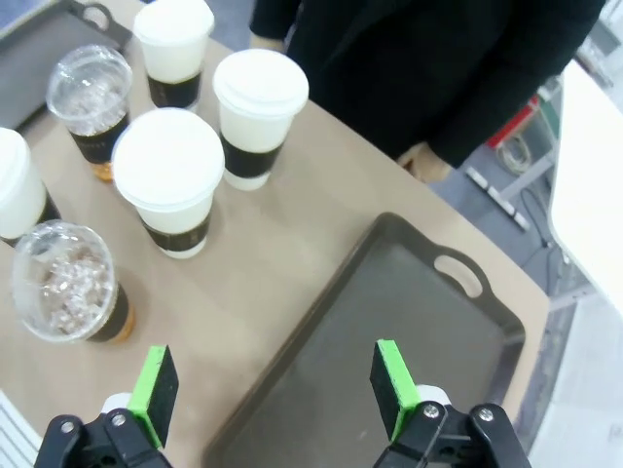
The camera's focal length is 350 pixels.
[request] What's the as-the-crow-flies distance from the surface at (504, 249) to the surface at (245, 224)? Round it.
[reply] 1.87 meters
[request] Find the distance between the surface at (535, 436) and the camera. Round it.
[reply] 1.39 meters
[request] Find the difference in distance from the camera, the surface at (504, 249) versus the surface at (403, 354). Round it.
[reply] 1.44 meters
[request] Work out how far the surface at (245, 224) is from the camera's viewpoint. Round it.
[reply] 0.42 meters
